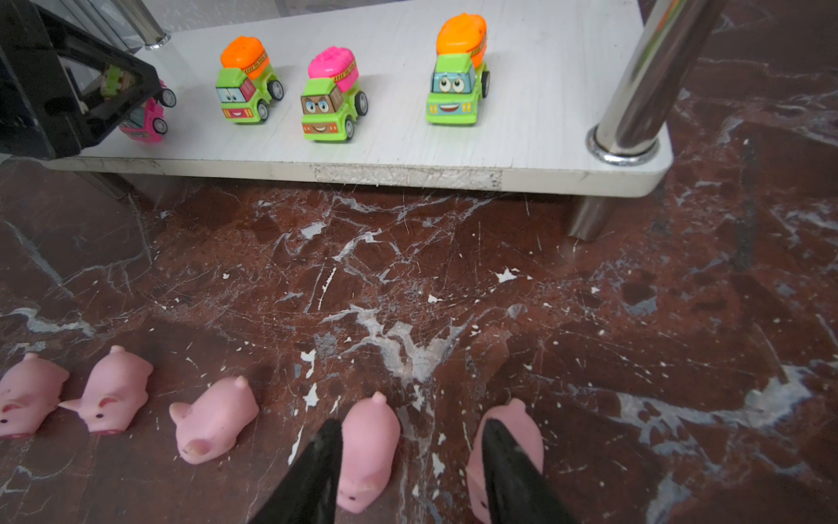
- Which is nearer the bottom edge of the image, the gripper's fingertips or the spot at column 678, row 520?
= the spot at column 678, row 520
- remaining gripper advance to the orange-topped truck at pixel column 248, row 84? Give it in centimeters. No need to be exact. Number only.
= 18
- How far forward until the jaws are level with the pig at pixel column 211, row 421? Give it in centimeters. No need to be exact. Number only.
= 5
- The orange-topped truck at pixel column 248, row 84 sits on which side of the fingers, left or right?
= left
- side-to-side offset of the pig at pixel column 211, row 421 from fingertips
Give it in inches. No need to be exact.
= left: 4
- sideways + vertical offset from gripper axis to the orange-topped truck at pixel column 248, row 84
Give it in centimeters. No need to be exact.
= left: 11, up: 10
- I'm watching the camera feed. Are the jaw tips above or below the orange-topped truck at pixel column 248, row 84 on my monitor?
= below
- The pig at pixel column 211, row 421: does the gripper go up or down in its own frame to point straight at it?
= down
